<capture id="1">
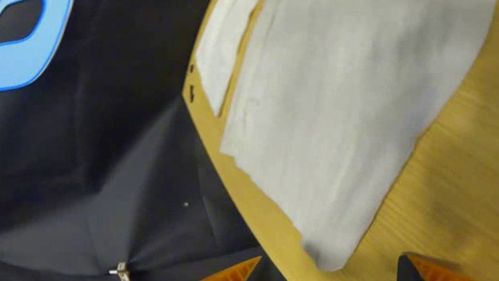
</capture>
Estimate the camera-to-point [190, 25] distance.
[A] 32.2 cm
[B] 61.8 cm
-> [B] 61.8 cm
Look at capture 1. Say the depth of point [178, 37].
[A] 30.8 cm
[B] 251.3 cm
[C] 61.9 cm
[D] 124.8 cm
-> [C] 61.9 cm
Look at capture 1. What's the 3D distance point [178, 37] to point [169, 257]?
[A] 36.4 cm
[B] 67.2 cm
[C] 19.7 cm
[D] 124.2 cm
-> [B] 67.2 cm
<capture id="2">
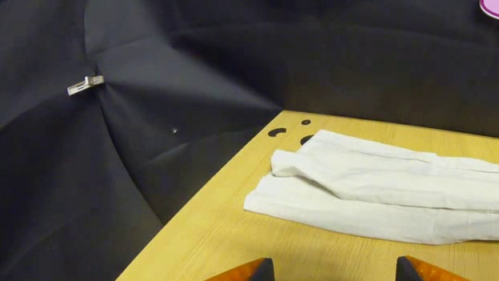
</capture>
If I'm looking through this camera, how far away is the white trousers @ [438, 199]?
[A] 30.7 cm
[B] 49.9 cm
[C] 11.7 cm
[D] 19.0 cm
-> [A] 30.7 cm
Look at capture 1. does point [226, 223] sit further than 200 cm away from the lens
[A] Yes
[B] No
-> [B] No
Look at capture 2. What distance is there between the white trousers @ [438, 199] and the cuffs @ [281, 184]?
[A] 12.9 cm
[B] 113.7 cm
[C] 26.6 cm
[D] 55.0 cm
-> [C] 26.6 cm
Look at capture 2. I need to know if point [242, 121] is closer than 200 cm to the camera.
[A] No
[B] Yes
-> [B] Yes
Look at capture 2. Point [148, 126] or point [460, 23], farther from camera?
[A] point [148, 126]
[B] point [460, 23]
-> [A] point [148, 126]
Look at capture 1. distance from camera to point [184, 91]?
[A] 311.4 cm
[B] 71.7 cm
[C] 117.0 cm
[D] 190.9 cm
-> [B] 71.7 cm
